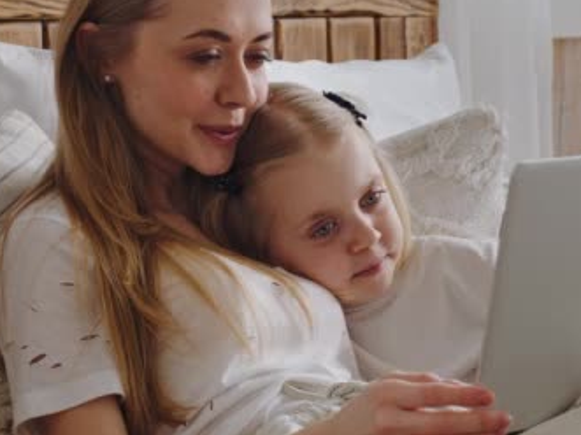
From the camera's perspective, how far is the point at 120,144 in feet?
4.24

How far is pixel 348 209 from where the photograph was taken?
1.30m

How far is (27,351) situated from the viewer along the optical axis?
113 centimetres

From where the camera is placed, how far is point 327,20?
2037mm

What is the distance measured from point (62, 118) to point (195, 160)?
0.15 metres

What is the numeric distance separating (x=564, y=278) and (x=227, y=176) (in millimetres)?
510

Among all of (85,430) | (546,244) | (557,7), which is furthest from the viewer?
(557,7)

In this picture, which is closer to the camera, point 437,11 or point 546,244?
point 546,244

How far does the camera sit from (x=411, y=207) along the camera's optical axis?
1594 millimetres

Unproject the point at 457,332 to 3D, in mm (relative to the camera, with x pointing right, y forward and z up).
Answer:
(197, 1404, -136)

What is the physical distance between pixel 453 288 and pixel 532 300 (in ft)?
1.58

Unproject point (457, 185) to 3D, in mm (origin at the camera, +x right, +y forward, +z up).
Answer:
(224, 1593, 44)

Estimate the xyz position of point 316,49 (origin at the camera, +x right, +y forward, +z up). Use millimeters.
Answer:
(45, 2017, 284)

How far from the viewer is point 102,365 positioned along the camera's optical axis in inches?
44.6

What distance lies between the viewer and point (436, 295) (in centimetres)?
140

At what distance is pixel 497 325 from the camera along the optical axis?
930mm

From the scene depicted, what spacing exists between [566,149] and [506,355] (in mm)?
1678

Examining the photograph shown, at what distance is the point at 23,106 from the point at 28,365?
49cm

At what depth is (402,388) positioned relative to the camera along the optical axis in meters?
0.97

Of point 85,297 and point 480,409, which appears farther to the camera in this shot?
point 85,297

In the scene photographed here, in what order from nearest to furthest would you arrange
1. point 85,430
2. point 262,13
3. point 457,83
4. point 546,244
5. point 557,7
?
point 546,244
point 85,430
point 262,13
point 457,83
point 557,7

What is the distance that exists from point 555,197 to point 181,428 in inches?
18.3

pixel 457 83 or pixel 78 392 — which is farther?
pixel 457 83
